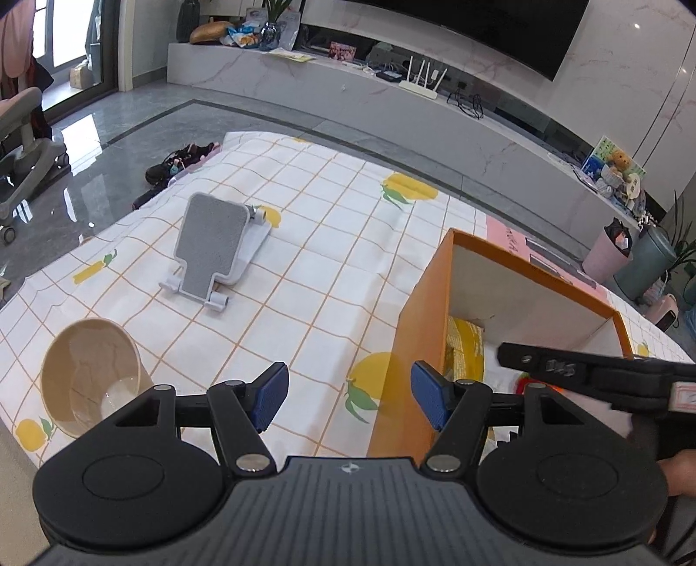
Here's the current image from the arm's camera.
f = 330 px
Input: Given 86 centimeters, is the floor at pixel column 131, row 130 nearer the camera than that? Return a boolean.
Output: False
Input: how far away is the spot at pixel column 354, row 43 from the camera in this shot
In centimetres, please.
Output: 142.5
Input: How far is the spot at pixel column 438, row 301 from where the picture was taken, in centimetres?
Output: 20.5
